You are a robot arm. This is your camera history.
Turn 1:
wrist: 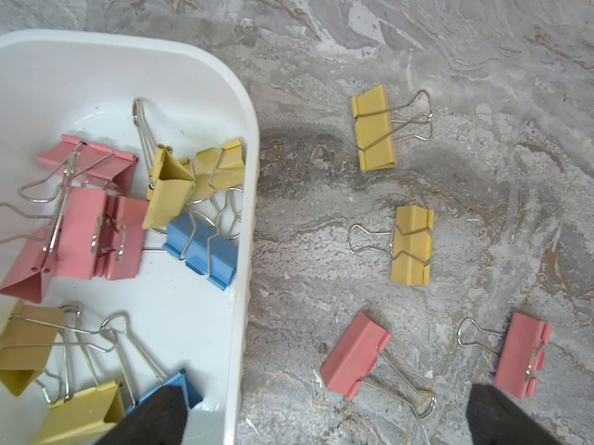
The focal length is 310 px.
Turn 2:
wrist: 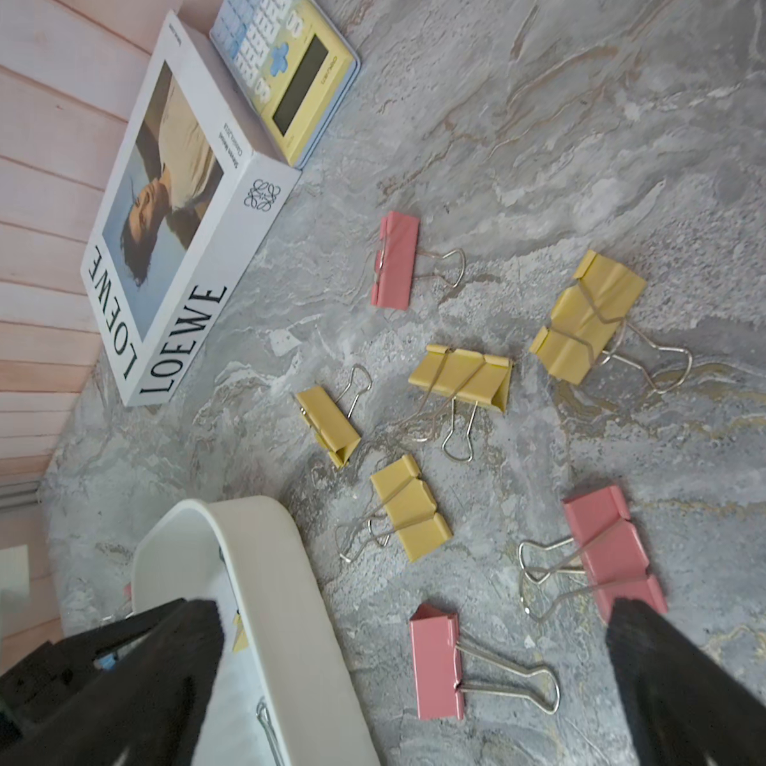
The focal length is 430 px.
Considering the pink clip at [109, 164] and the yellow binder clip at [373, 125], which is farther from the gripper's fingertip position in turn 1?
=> The pink clip.
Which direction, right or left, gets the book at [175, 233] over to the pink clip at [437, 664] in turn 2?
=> Right.
